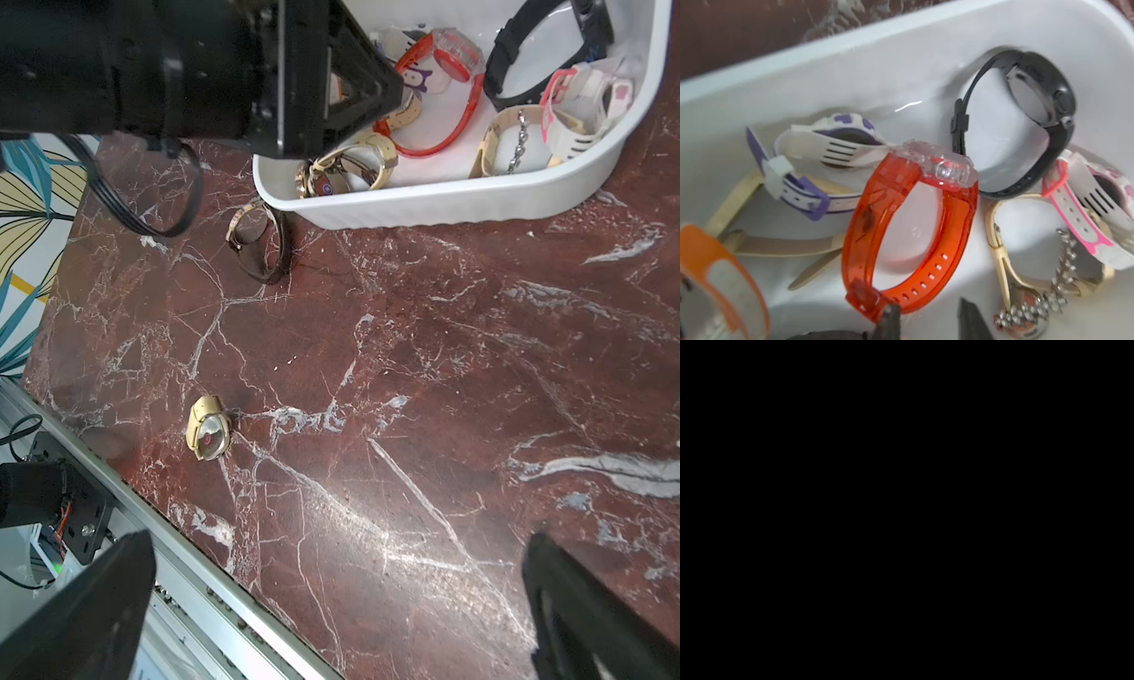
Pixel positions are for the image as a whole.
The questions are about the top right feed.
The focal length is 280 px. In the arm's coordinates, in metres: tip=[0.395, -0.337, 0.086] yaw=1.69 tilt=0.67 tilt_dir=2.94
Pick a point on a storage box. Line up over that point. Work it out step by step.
Storage box: at (1129, 49)
Spot straight below the gripper: (905, 276)
Offset right in the picture: about 0.097 m
Offset up in the picture: about 0.101 m
Picture right, in the arm's axes = (cos(yaw), sin(yaw)) = (cos(1.69), sin(1.69)) = (-0.119, 0.993)
Picture up, in the arm's axes = (-sin(yaw), cos(yaw)) = (-0.993, -0.119)
Move = offset right * picture right + offset up * picture up = 0.097 * (-0.119, 0.993) + 0.101 * (-0.993, -0.119) = (-0.112, 0.084) m
Goal = tip + move = (0.395, -0.337) + (-0.112, 0.084) = (0.283, -0.253) m
Distance to move = sqrt((-0.112)^2 + 0.084^2) = 0.140 m
Lined up before the move (within 0.02 m)? 0.140 >= 0.02, so no
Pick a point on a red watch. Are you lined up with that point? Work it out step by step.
Red watch: at (864, 226)
Spot straight below the gripper: (905, 276)
Offset right in the picture: about -0.022 m
Offset up in the picture: about 0.026 m
Picture right, in the arm's axes = (cos(yaw), sin(yaw)) = (cos(1.69), sin(1.69)) = (-0.119, 0.993)
Picture up, in the arm's axes = (-sin(yaw), cos(yaw)) = (-0.993, -0.119)
Move = offset right * picture right + offset up * picture up = -0.022 * (-0.119, 0.993) + 0.026 * (-0.993, -0.119) = (-0.023, -0.025) m
Goal = tip + move = (0.395, -0.337) + (-0.023, -0.025) = (0.372, -0.362) m
Distance to move = sqrt((-0.023)^2 + (-0.025)^2) = 0.034 m
Lined up (within 0.02 m)? 0.034 >= 0.02, so no
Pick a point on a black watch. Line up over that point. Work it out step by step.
Black watch: at (1046, 100)
Spot straight below the gripper: (905, 276)
Offset right in the picture: about 0.070 m
Offset up in the picture: about 0.084 m
Picture right, in the arm's axes = (cos(yaw), sin(yaw)) = (cos(1.69), sin(1.69)) = (-0.119, 0.993)
Picture up, in the arm's axes = (-sin(yaw), cos(yaw)) = (-0.993, -0.119)
Move = offset right * picture right + offset up * picture up = 0.070 * (-0.119, 0.993) + 0.084 * (-0.993, -0.119) = (-0.092, 0.060) m
Goal = tip + move = (0.395, -0.337) + (-0.092, 0.060) = (0.303, -0.277) m
Distance to move = sqrt((-0.092)^2 + 0.060^2) = 0.110 m
Lined up before the move (within 0.02 m)? 0.110 >= 0.02, so no
